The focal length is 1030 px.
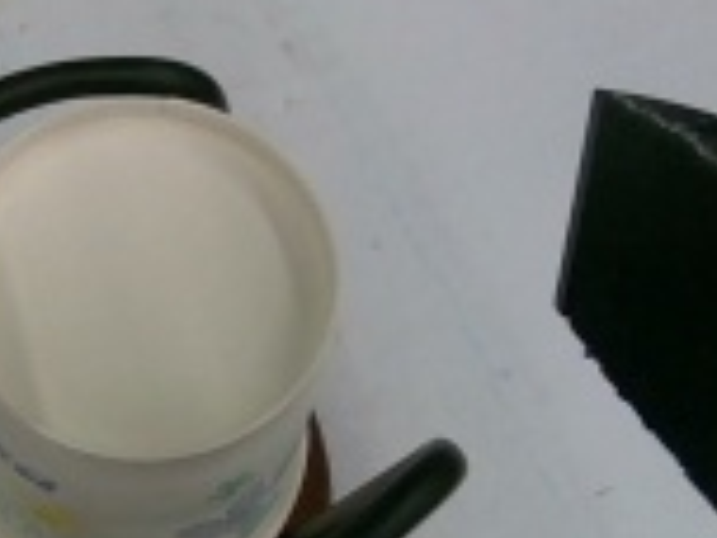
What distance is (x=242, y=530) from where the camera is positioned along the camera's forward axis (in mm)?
167

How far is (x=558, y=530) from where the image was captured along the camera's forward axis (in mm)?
284

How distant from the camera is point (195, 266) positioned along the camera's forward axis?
138 millimetres

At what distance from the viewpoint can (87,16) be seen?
0.31 meters

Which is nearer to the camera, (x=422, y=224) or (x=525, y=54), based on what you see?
(x=422, y=224)

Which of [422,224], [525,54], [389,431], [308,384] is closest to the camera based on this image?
[308,384]

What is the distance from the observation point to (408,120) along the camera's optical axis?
32.2 centimetres

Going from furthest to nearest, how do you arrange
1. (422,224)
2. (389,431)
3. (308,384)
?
(422,224) > (389,431) > (308,384)

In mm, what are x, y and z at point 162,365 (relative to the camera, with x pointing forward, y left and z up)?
(131, 25, -13)

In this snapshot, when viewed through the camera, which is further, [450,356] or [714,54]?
[714,54]

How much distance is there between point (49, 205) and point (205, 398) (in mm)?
35

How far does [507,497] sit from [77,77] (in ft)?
0.58

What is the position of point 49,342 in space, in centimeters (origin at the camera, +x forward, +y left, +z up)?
(12.8, 4.0, -1.0)

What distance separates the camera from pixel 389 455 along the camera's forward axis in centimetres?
27.9

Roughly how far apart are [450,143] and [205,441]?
8.22 inches

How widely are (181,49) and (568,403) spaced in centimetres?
15.1

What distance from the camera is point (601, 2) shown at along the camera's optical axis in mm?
360

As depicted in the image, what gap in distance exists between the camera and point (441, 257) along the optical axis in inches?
12.07

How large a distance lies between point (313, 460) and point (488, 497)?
0.05m

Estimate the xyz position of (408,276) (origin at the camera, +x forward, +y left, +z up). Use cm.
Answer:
(30.2, -1.2, -0.2)

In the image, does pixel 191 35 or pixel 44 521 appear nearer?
pixel 44 521

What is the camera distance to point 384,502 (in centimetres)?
13.9

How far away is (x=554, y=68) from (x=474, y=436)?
4.91 inches
